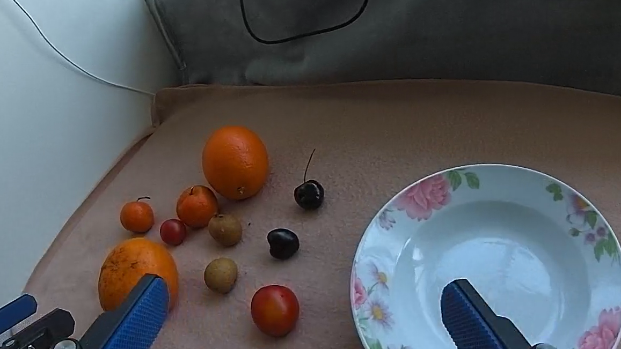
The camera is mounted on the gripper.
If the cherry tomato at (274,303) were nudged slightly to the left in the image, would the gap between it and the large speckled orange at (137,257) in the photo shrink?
yes

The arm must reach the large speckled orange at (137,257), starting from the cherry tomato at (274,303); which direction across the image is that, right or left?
left

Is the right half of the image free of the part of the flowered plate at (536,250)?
no

